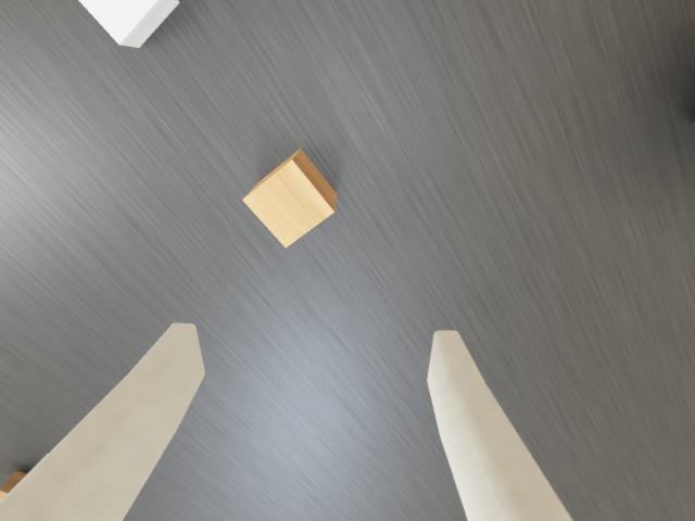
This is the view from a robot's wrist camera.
> What's the camera's distance to the block near column 292, row 199?
21 centimetres
> Which of the two, the spot at pixel column 690, row 351 or the spot at pixel column 234, row 78, is further from the camera?
the spot at pixel column 690, row 351
> Estimate how far the spot at pixel column 690, row 351 lies from the block near column 292, row 199 in the physical scene.
33 centimetres
